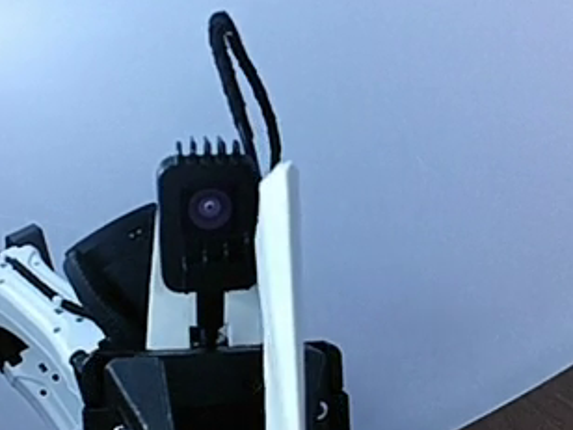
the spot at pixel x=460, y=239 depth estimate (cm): 75.7
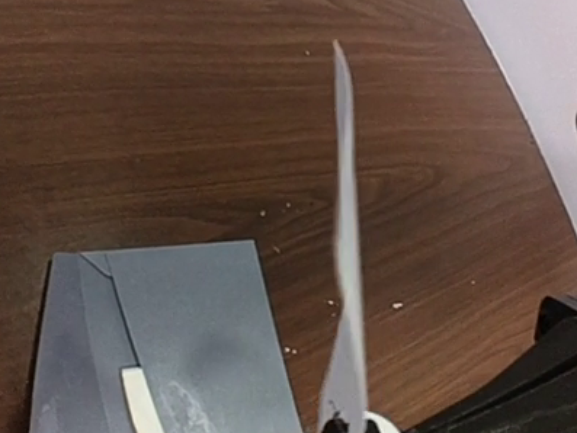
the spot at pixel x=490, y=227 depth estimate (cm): 45.9
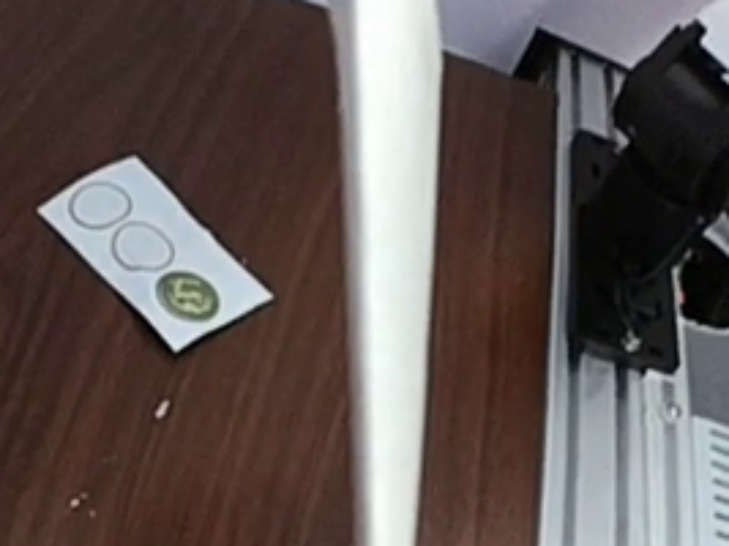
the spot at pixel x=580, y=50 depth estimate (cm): 71.8
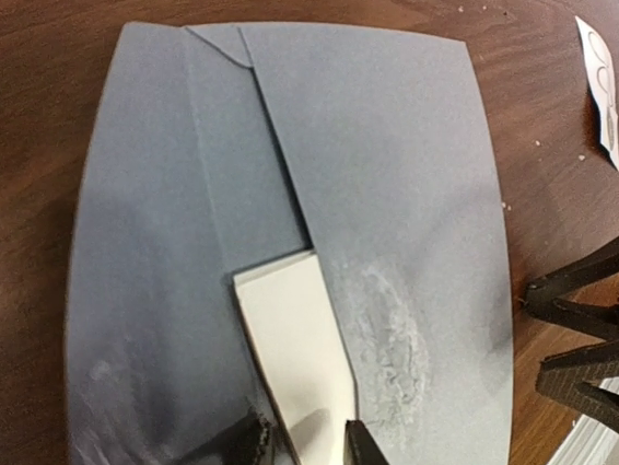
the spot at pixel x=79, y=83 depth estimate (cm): 7.6
